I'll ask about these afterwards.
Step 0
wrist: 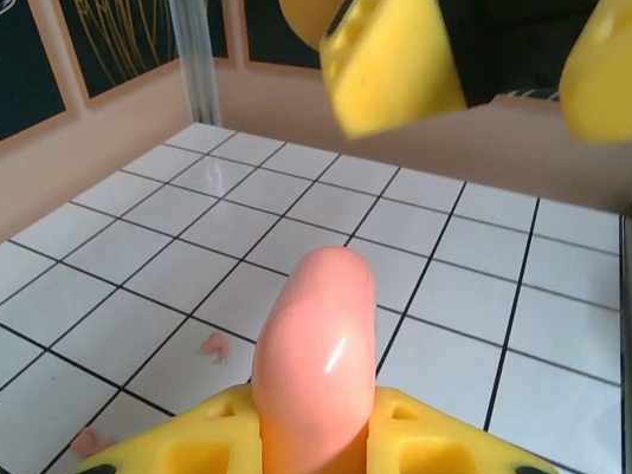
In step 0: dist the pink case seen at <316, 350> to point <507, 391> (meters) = 0.397
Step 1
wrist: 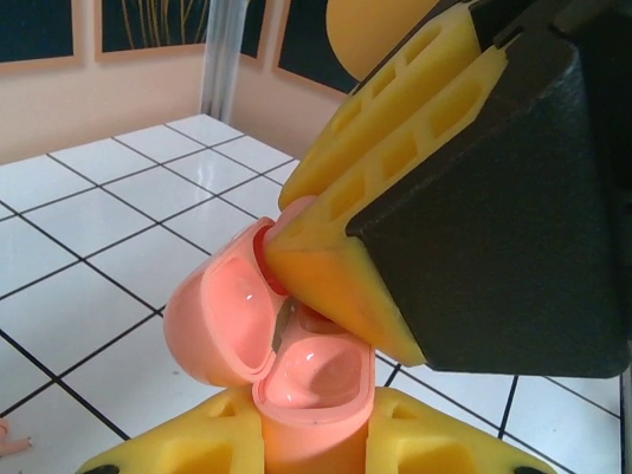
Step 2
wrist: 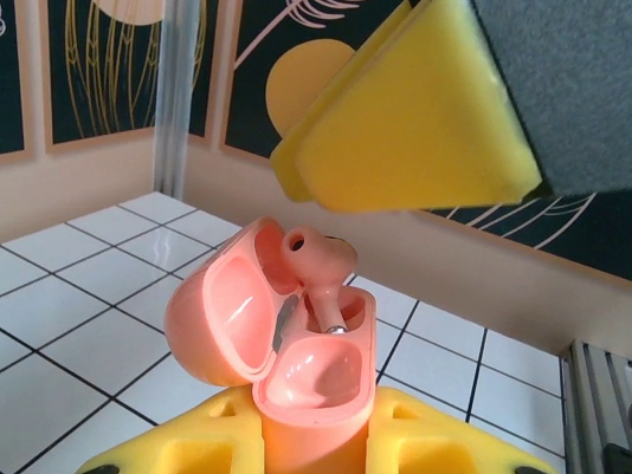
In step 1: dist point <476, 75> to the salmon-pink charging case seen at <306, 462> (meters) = 0.067
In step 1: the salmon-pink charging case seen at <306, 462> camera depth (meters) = 0.074
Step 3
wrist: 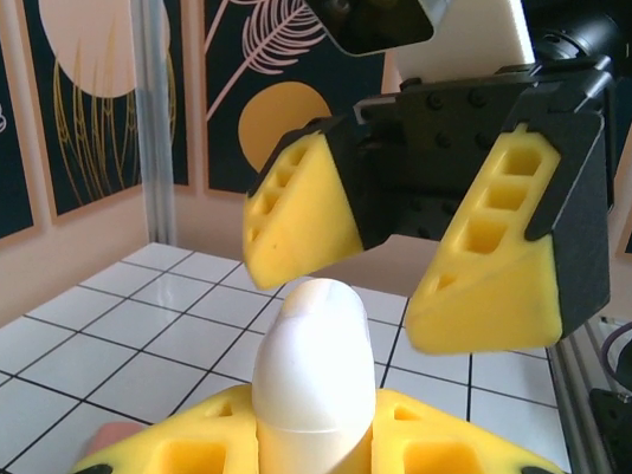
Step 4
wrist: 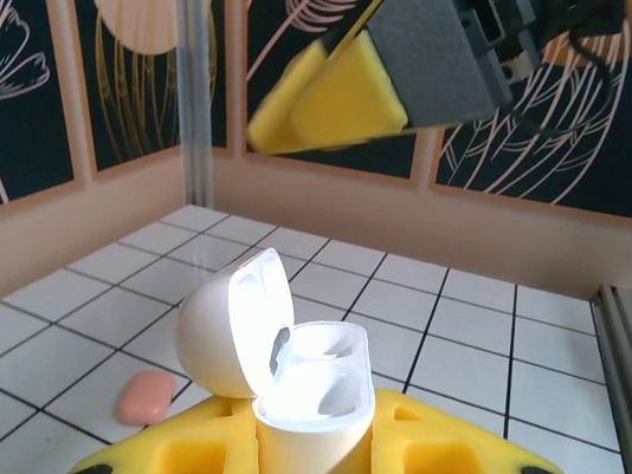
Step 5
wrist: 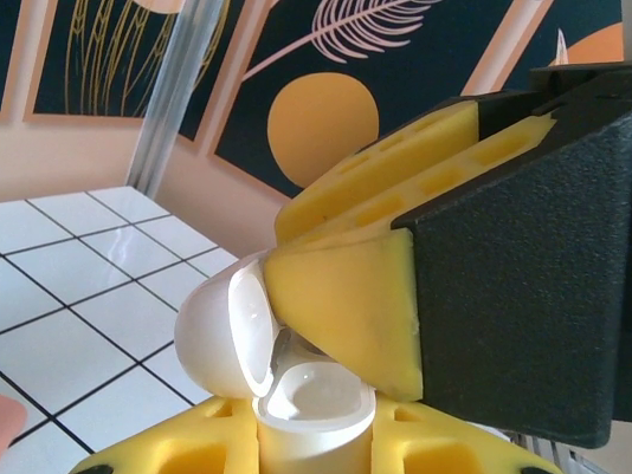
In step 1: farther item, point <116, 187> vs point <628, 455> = point <116, 187>
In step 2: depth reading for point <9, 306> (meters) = 0.490
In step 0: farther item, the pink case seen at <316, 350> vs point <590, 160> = point <590, 160>
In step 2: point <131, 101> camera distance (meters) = 0.745
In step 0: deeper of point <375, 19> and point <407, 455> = point <375, 19>
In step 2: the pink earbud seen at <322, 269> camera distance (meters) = 0.105
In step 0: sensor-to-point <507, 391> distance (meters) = 0.412
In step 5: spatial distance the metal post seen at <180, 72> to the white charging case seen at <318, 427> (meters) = 0.769
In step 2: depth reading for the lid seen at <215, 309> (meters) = 0.078
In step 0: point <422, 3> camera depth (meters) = 0.153
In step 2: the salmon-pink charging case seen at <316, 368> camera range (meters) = 0.092
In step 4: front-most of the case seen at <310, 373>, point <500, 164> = case seen at <310, 373>
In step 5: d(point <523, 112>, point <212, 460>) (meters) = 0.108
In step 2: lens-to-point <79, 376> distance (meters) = 0.429
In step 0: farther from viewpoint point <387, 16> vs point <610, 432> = point <610, 432>
